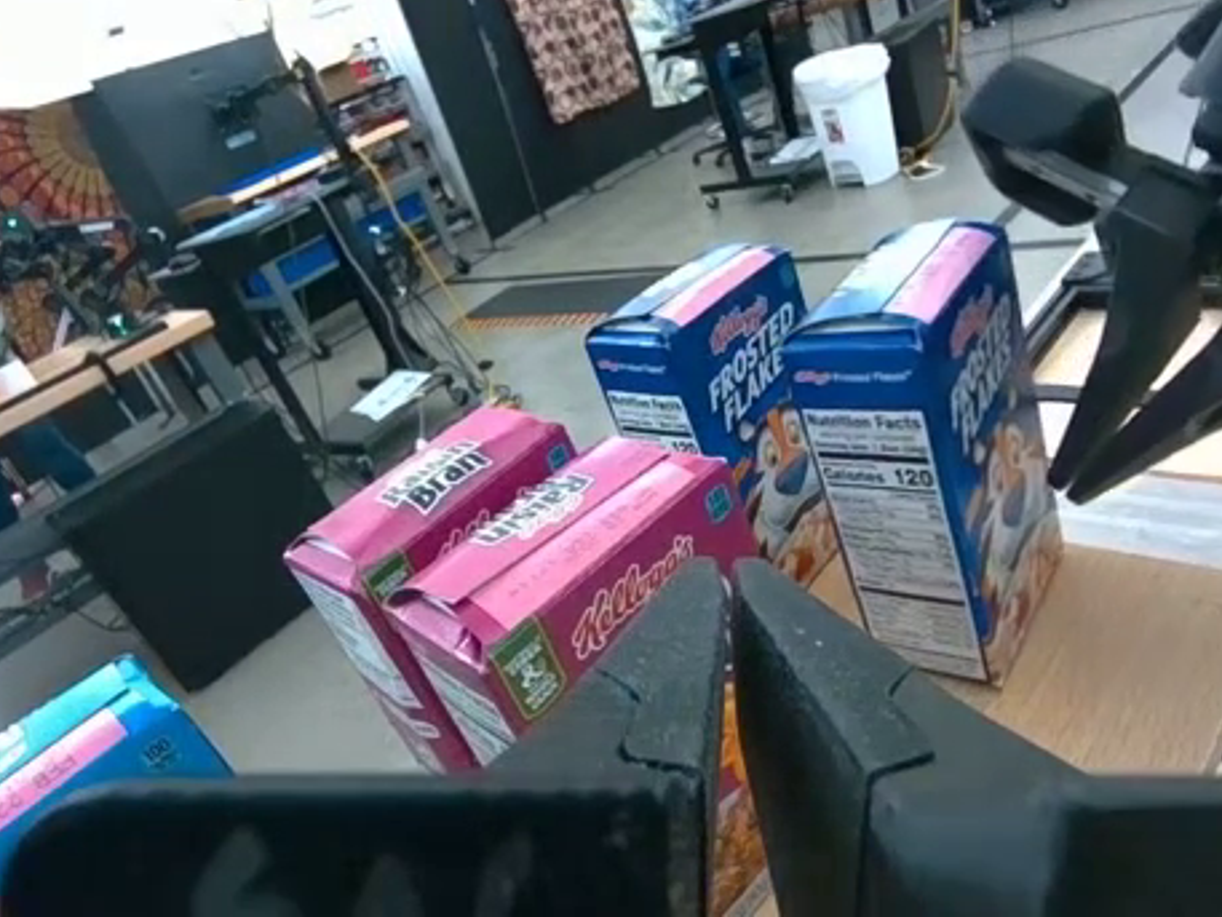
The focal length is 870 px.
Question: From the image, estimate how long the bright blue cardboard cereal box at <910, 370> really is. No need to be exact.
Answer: 5 inches

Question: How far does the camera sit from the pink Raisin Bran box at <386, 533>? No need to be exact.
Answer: 8 inches

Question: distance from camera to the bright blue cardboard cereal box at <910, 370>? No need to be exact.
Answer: 9 inches

